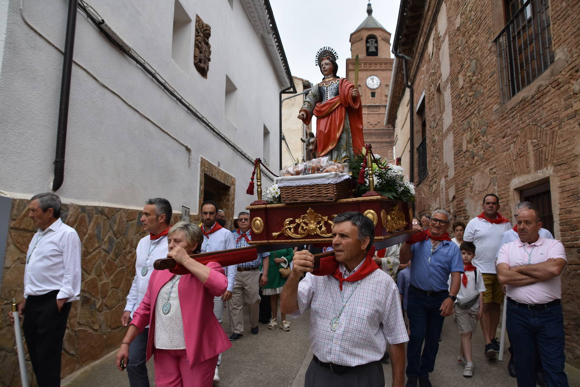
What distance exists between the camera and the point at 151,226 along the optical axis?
3.34 m

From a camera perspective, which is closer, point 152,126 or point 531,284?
point 531,284

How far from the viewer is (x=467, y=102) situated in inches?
332

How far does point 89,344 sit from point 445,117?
9182 mm

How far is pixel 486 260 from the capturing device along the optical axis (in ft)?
18.3

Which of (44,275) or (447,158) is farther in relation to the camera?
(447,158)

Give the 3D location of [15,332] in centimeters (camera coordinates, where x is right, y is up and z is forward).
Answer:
(-234, -119, 335)

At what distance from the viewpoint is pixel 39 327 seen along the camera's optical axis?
3.31 m

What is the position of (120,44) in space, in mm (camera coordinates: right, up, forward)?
(-2364, 2076, 5469)

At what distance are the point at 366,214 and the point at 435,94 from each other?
9268 mm

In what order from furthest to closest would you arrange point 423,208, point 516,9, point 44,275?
point 423,208, point 516,9, point 44,275

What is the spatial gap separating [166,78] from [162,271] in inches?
198

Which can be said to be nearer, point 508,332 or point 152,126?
point 508,332

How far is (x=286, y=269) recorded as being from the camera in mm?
6645

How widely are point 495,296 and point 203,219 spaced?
4.09 m

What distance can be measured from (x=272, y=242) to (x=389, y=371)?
2.52 m

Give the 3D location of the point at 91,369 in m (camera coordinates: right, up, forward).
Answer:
(-2.33, -2.06, 4.61)

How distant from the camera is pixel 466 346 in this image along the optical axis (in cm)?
479

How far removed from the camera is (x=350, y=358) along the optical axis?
222 centimetres

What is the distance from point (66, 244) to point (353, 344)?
2611 millimetres

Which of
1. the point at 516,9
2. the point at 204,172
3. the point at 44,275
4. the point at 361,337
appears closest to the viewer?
the point at 361,337

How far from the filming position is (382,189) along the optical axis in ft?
11.9

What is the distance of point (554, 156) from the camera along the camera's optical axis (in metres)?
5.10
